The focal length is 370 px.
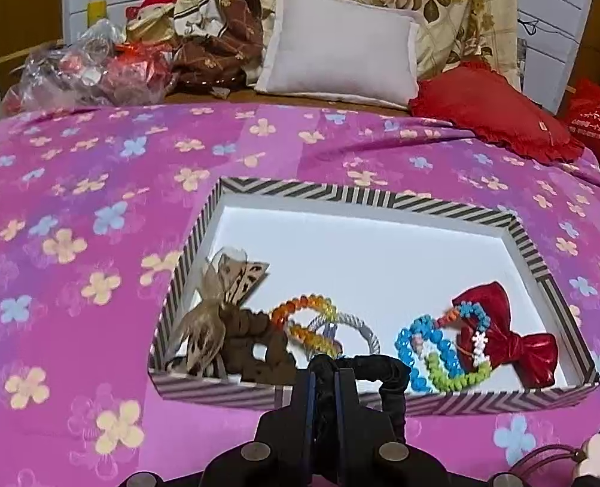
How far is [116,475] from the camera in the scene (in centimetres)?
16.9

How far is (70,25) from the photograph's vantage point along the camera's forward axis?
0.868 m

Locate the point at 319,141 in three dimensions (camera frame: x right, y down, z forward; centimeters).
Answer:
(2.5, -14.0, 49.1)

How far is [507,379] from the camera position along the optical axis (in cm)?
23.9

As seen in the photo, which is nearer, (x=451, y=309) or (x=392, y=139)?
(x=451, y=309)

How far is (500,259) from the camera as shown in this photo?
0.357 m

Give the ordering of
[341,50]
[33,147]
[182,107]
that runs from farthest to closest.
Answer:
[341,50]
[182,107]
[33,147]

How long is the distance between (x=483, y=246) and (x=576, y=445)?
0.768ft

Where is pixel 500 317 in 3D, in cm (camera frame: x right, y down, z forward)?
(15.8, 5.6, 25.5)

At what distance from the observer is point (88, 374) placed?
22.1 cm

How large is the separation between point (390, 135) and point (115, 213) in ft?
1.292

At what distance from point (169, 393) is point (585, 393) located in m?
0.304

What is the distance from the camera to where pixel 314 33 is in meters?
0.832

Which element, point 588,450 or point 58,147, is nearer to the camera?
point 588,450

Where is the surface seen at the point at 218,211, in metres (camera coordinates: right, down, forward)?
(-0.080, -0.032, 0.355)

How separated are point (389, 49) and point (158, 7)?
0.638 meters

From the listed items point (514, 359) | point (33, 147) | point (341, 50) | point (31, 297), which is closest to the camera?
point (514, 359)

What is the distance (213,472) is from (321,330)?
0.672ft

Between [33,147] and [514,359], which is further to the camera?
[33,147]

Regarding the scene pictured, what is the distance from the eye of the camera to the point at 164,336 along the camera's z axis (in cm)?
22.3

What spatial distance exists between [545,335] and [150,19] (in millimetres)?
1074

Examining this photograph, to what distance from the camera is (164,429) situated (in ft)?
0.652

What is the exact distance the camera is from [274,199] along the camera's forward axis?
37.4cm
